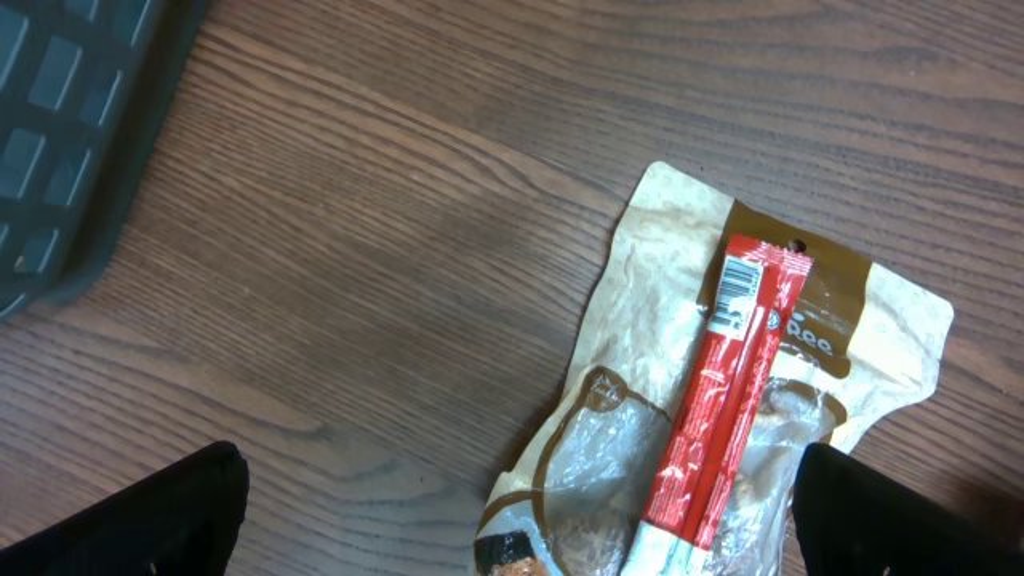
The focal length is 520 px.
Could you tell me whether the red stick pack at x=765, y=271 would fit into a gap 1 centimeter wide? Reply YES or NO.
NO
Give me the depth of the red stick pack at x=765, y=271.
21.4 centimeters
